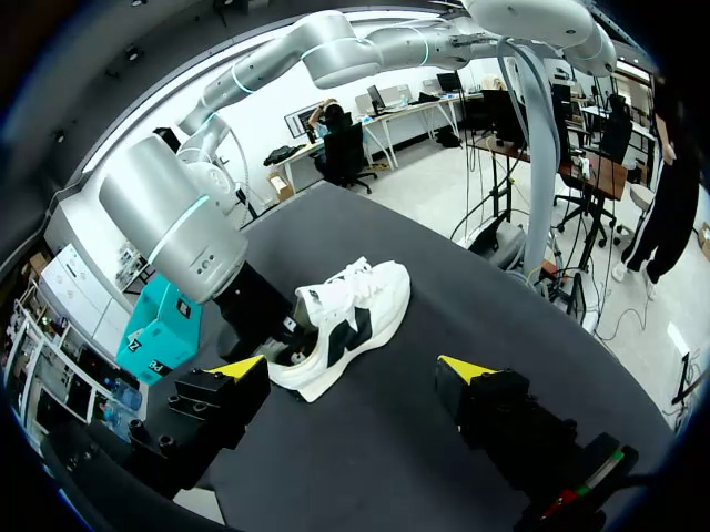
- Which one is less deep in the scene, the spot at (292,129) or the spot at (326,422)?
- The spot at (326,422)
- I need to know which of the spot at (313,451) and the spot at (350,239) is farther from the camera.
- The spot at (350,239)
- Is the spot at (320,190) less than 1.4 meters away from where the picture was taken? Return a boolean.
- True
